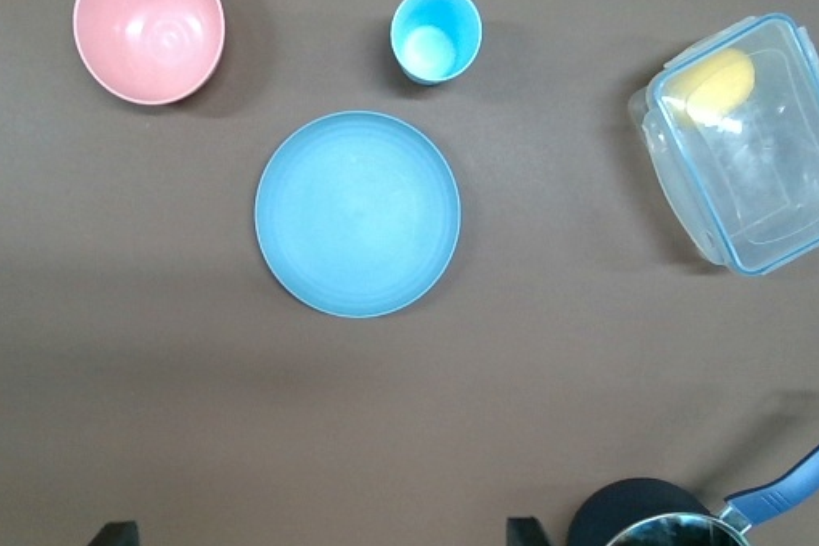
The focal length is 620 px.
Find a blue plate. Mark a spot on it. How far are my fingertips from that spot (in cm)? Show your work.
Where the fingertips would meet: pixel (325, 527), depth ≈ 16.4 cm
Blue plate: pixel (357, 212), depth ≈ 62.0 cm
Forward = object depth - fingertip depth = 62.0 - 16.4 = 45.6 cm
Right of the fingertips ≈ 0.2 cm
Down from the fingertips ≈ -14.8 cm
Distance = √(forward² + right² + down²) = √(45.6² + 0.2² + (-14.8)²) = 47.9 cm
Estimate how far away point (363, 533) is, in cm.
67.5
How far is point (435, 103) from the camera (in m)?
0.604
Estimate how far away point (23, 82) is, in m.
0.609
